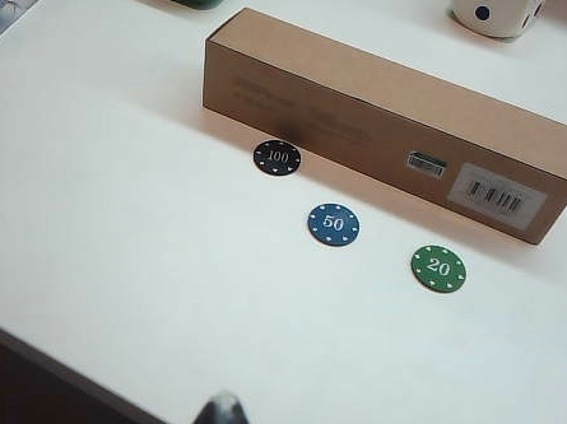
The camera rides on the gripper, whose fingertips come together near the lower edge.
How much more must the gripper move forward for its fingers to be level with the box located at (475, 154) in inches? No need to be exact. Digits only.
12
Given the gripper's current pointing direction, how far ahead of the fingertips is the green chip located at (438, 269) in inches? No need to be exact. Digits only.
10
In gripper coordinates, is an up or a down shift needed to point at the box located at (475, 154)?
down
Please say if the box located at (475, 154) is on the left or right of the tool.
right
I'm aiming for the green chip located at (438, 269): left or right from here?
right
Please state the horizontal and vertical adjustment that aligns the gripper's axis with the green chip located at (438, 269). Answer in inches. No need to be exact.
right by 5; down by 7
